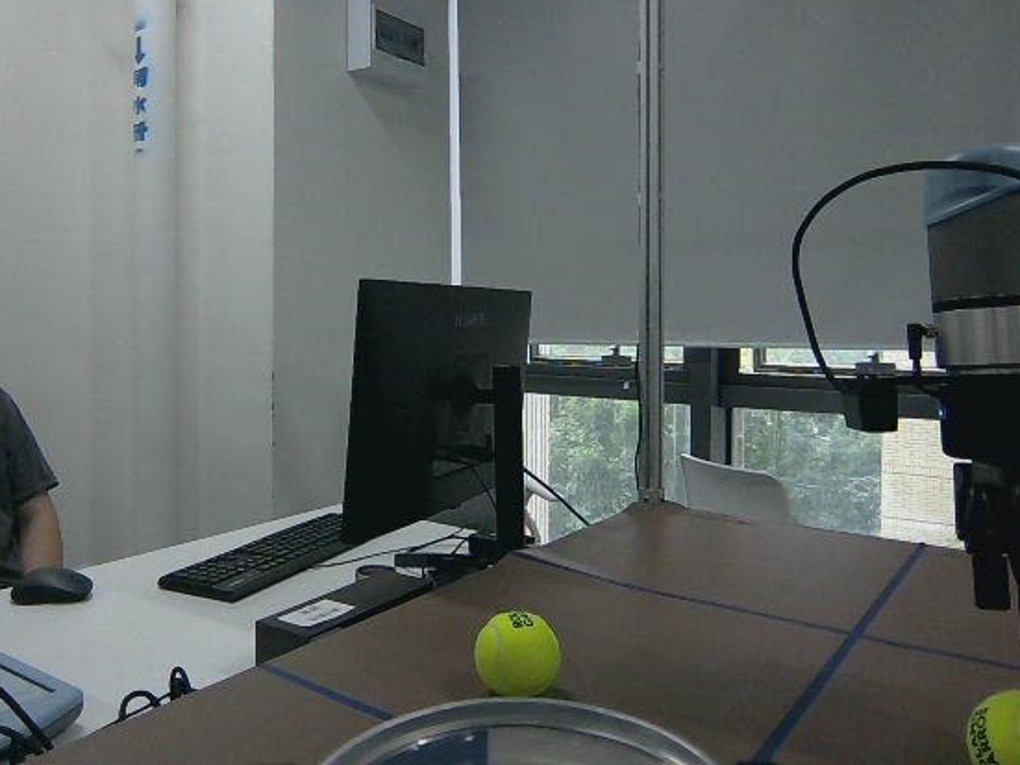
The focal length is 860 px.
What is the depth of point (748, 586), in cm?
96.3
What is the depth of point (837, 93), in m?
2.32
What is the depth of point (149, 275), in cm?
251.2
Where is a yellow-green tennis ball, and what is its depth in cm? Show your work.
Position in the image: (517, 649)
Endpoints: (474, 653), (559, 653)
Apparent span = 559 − 474 = 85 px
Real span ≈ 6.7 cm
Depth = focal length × real span ÷ apparent span = 860 × 6.7 ÷ 85 = 67.8 cm
